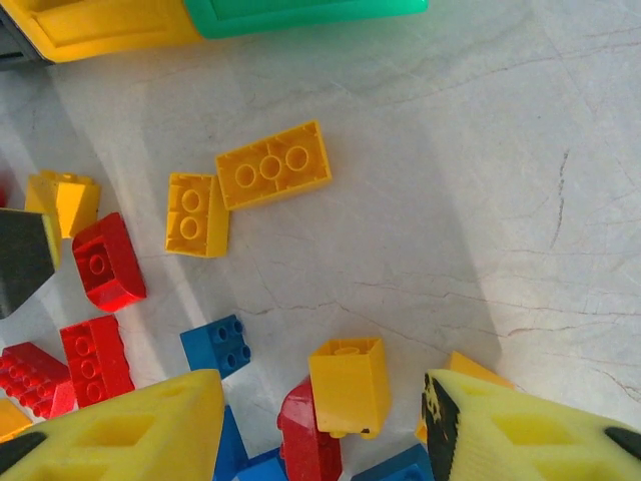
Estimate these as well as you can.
(1) A bar sliding in from the left side of the image would reach which one last, the plain yellow block at 348,370 or the blue brick at 214,346?
Solution: the plain yellow block
(2) Swinging the camera right or left: which one points it more at the blue brick at 214,346?
Solution: left
(3) Taking x as the pixel column, increasing rightward, which object would argmax over x return: the plain yellow block at 348,370 or the red lego brick at 103,250?
Solution: the plain yellow block
(4) Would a gripper starting at the left edge of the image have more or less risk of hitting the red lego brick at 103,250 than one at the right edge?
Solution: more
(5) Reading the image from its top edge downward, does the red lego brick at 103,250 come before the blue brick at 214,346?
Solution: yes
(6) If the photo is trimmed a little at a time from the top, which of the plain yellow block at 348,370 or the red lego brick at 103,250 gets cut off first?
Solution: the red lego brick
